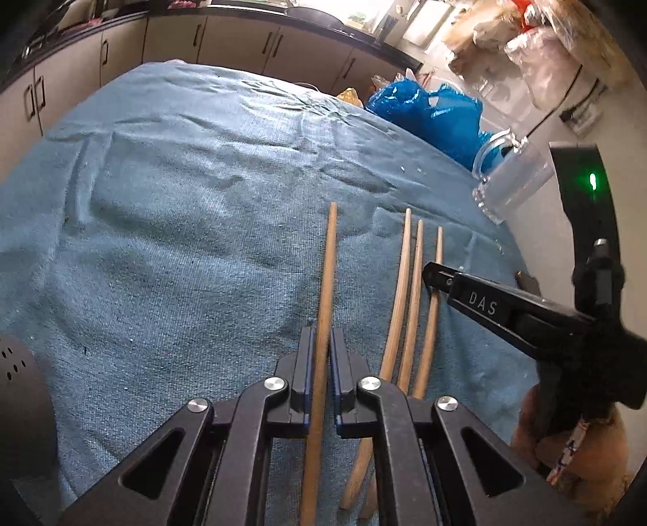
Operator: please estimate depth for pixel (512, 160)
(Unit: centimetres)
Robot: 27.9 centimetres.
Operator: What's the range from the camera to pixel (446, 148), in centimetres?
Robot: 50.4 centimetres.
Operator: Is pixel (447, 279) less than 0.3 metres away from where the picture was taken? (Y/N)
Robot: Y.
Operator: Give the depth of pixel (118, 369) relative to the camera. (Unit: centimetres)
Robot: 8.0 centimetres.
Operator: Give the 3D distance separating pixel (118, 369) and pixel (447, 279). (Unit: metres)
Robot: 0.204 metres.
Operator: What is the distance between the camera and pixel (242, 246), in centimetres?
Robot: 14.1 centimetres.
